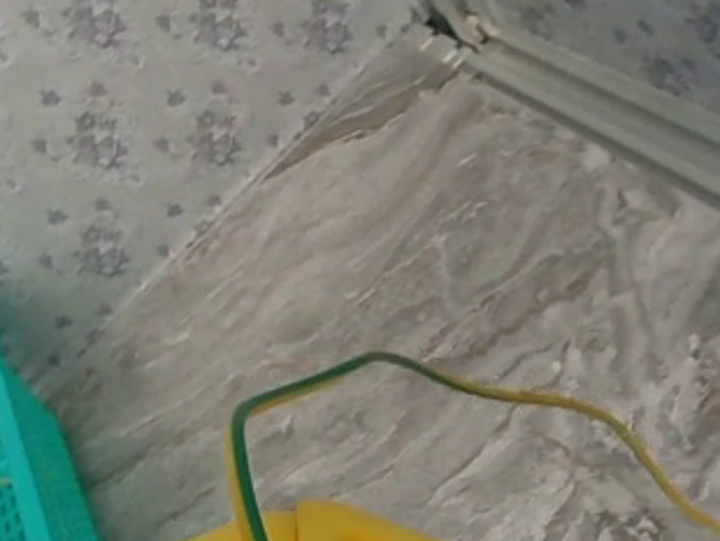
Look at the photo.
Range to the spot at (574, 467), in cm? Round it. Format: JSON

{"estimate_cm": 42}

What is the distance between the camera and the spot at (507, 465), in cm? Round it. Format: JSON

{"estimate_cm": 44}

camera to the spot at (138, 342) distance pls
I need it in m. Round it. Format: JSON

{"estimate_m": 0.62}

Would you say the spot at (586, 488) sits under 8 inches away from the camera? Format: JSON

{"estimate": false}

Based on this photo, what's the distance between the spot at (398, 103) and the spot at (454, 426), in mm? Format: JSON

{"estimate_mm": 245}

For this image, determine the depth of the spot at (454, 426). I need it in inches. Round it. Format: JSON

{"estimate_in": 18}

